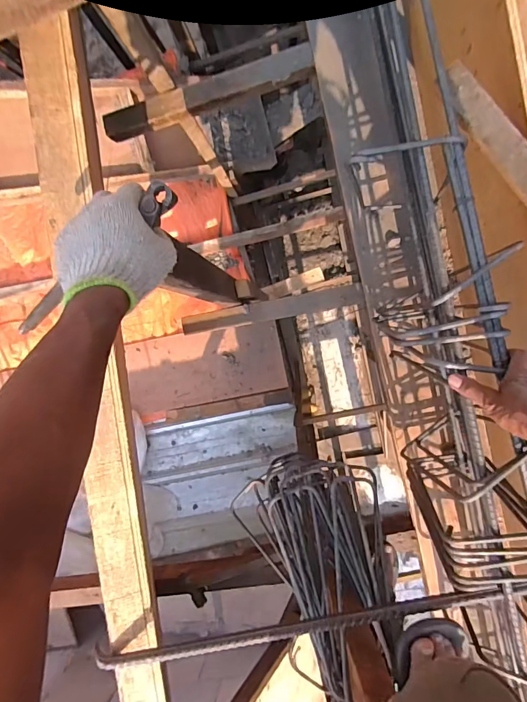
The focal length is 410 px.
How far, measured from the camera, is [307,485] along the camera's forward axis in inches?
30.95

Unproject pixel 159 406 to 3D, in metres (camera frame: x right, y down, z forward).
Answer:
(-0.519, 0.278, 2.056)

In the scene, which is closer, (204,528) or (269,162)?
(269,162)

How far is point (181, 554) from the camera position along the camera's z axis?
2.224 m

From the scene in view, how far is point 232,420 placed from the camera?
2100mm

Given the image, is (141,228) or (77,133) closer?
(141,228)

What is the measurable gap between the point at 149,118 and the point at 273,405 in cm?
138.4

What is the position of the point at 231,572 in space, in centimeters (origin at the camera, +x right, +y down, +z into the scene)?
(-8.3, 57.3, 106.5)

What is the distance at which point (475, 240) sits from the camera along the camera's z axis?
54.3 cm

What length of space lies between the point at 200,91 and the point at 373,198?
19.05 inches

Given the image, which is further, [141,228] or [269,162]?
[269,162]

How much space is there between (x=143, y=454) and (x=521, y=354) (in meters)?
1.940

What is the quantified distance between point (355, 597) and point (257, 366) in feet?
4.563

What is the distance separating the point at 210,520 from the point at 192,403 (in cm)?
67.4

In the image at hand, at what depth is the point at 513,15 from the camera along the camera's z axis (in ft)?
1.732

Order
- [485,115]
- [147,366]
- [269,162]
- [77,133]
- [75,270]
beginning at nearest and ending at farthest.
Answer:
[75,270]
[485,115]
[77,133]
[269,162]
[147,366]

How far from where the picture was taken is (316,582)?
0.728 metres

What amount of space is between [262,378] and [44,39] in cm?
160.4

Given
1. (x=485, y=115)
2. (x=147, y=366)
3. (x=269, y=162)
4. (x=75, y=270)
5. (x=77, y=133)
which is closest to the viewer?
(x=75, y=270)

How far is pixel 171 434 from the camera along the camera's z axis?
214.2cm

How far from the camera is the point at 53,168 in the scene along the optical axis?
59.2cm

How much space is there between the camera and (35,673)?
0.194 m

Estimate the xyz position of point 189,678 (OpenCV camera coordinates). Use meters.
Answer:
(-0.388, 1.732, 2.171)
